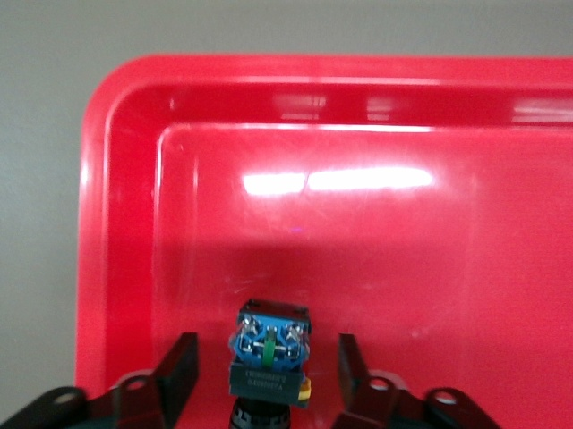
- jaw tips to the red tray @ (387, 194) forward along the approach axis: 2.3cm.
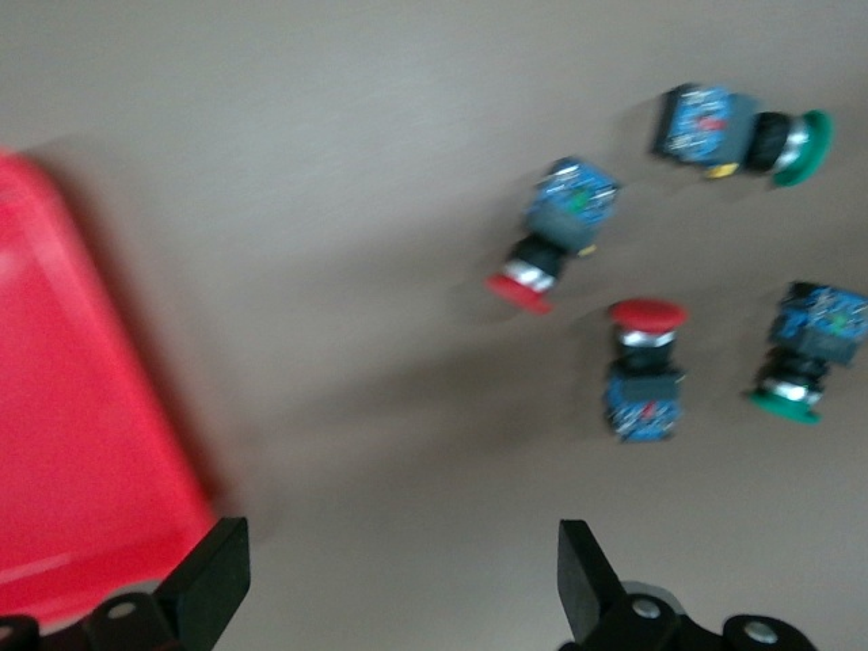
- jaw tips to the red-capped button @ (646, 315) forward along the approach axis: 13.3cm.
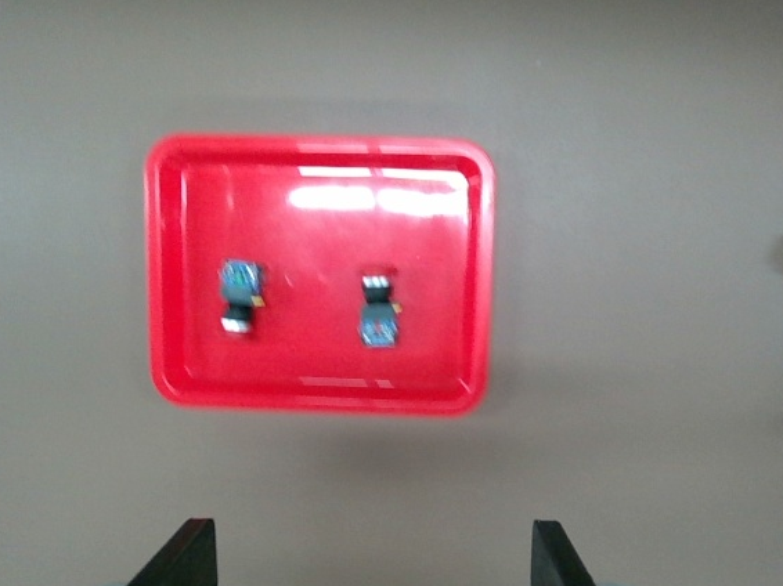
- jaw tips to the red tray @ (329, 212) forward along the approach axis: 38.4cm.
